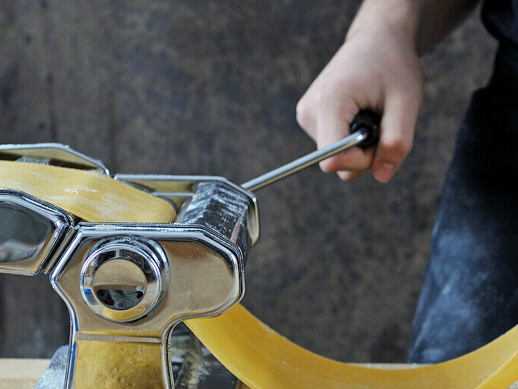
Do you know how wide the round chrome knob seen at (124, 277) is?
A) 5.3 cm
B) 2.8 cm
A
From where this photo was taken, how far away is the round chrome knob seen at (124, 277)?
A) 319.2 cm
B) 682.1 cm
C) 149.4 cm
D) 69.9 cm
D
